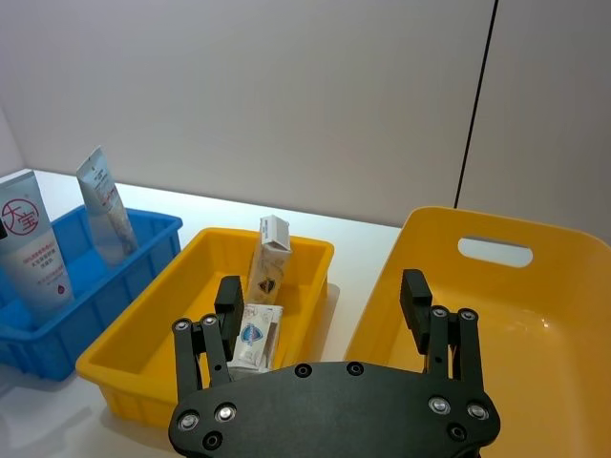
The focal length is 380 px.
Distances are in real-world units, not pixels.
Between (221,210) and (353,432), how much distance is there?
2.041 ft

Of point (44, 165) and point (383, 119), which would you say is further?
point (44, 165)

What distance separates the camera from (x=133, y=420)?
34.2 cm

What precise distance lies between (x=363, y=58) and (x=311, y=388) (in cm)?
49.8

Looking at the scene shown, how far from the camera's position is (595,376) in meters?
0.344

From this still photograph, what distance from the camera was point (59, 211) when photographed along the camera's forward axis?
0.684m

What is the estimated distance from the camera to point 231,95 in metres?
0.609

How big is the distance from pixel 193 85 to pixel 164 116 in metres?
0.093

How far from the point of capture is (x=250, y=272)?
448 mm

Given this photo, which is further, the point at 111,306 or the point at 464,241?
the point at 464,241

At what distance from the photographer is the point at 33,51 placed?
67.2 cm

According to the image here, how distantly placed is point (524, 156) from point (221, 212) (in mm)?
493

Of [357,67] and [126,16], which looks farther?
[126,16]

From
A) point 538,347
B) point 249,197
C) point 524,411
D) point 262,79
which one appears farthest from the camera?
point 249,197

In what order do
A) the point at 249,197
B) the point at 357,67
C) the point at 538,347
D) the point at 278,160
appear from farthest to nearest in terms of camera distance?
the point at 249,197 → the point at 278,160 → the point at 357,67 → the point at 538,347

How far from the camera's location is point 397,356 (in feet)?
1.325

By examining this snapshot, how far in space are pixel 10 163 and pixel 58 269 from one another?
1.856 ft

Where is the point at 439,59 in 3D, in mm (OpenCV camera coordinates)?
(172, -220, 485)

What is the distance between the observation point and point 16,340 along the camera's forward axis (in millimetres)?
336

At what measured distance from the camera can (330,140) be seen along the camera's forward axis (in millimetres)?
598

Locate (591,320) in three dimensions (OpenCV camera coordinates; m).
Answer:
(0.291, 0.094, 0.380)

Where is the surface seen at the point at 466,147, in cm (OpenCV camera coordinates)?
(22.9, -11.7, 53.7)

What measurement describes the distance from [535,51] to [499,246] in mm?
274
